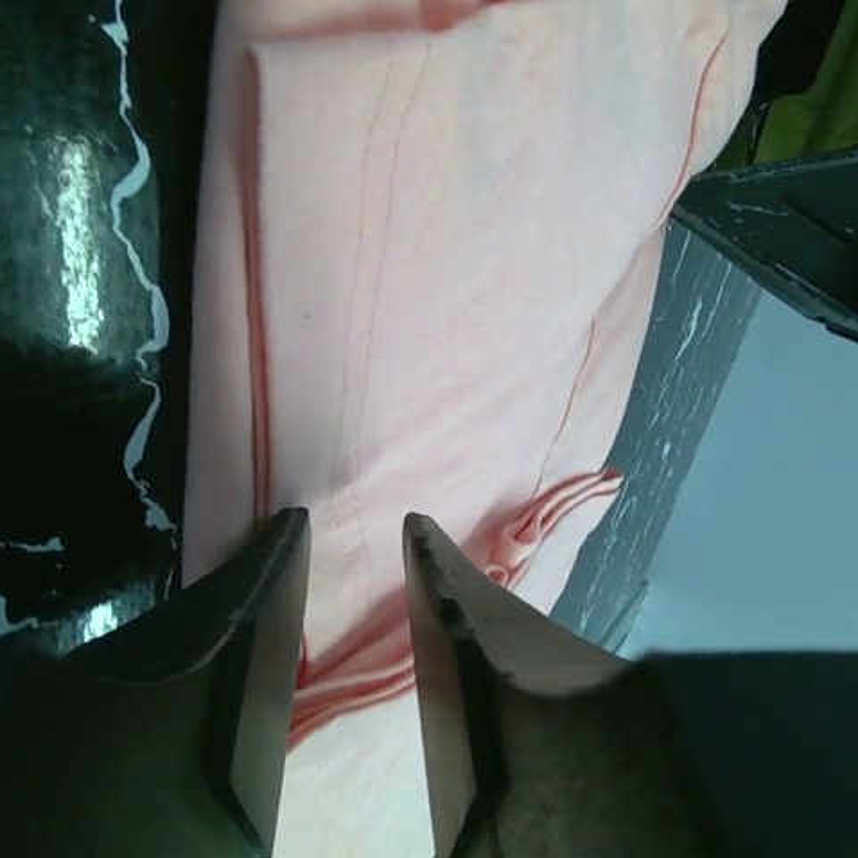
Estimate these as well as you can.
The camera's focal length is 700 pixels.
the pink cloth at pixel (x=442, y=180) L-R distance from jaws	18 mm to the right
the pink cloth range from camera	139 mm
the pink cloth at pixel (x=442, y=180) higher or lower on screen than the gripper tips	higher
